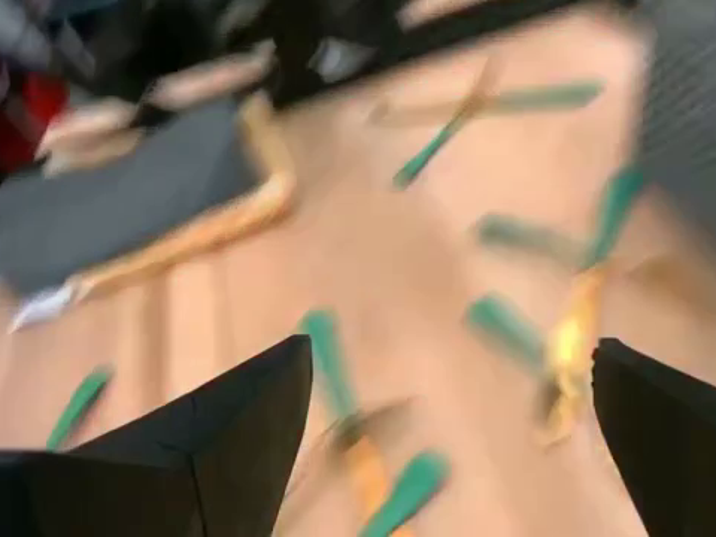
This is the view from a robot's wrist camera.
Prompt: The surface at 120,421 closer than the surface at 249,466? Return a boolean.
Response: false

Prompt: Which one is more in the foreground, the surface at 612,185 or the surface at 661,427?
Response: surface at 661,427

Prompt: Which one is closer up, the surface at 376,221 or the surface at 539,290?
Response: surface at 539,290

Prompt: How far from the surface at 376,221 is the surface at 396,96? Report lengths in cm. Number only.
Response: 19.5

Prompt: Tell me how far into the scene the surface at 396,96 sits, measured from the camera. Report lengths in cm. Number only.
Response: 53.5

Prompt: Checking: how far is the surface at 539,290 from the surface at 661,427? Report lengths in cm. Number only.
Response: 26.5

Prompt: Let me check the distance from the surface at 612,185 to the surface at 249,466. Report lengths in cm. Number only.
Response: 38.1

